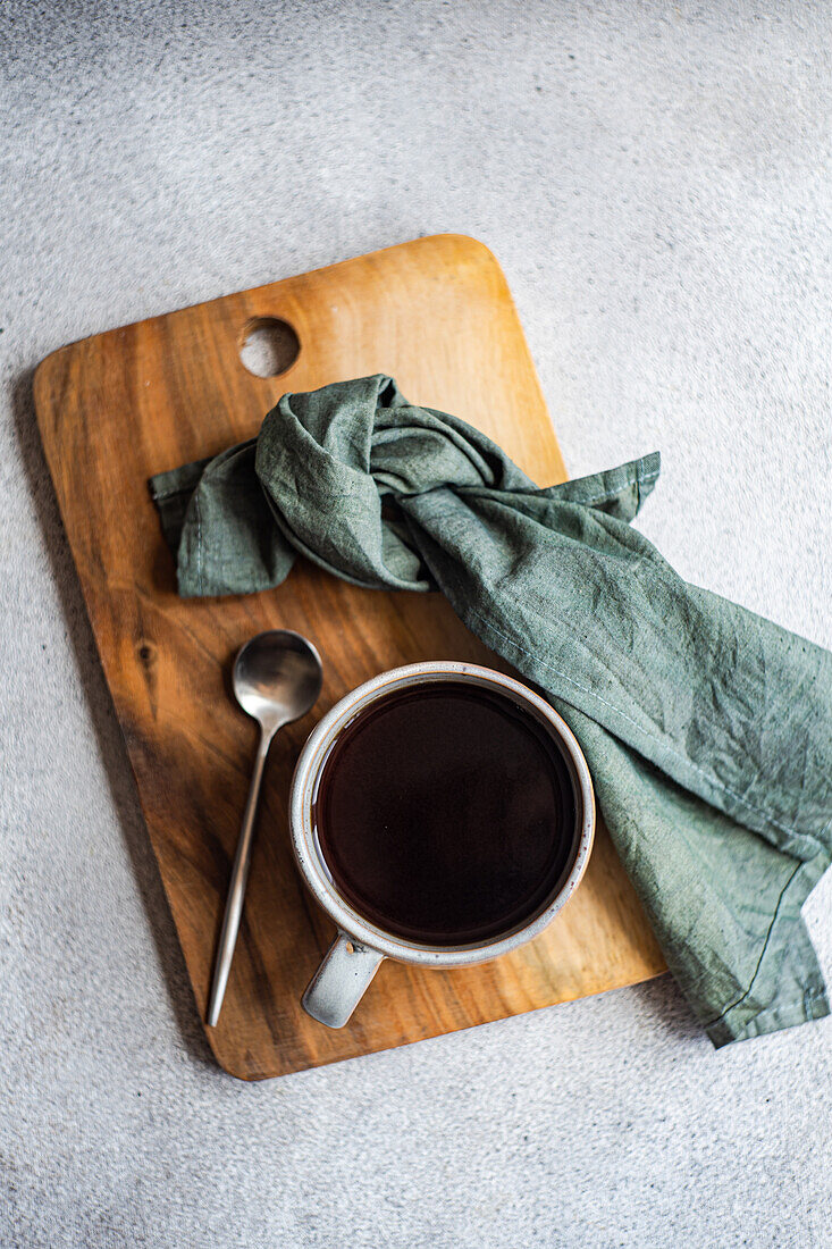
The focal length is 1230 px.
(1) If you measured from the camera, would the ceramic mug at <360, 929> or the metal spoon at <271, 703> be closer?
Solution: the ceramic mug
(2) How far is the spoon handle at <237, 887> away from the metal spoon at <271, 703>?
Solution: 6.3 cm
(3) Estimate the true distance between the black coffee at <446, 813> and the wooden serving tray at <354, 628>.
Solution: 8.0 cm
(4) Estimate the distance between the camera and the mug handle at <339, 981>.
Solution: 36.1 cm
